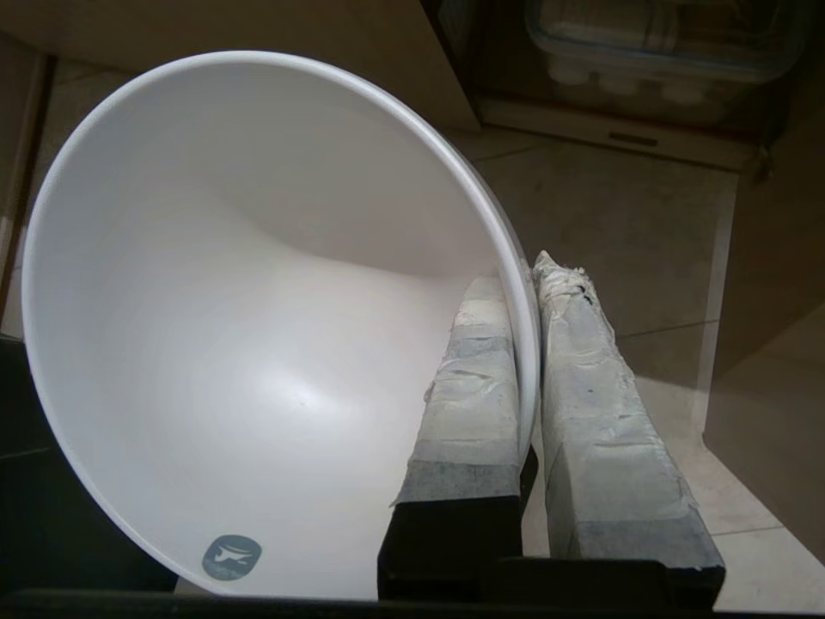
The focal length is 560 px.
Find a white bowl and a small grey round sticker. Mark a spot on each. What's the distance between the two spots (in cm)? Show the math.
White bowl: pixel (268, 226), depth ≈ 15.5 cm
Small grey round sticker: pixel (234, 551), depth ≈ 13.5 cm
Offset in the image plane ≈ 8.2 cm
Depth offset = 15.5 - 13.5 = 2.0 cm
Distance = sqrt(offset in the image plane^2 + depth offset^2) = sqrt(8.2^2 + 2.0^2) = 8.4 cm
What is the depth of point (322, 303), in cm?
16.8
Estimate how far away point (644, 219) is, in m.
0.894
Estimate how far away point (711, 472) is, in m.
0.878
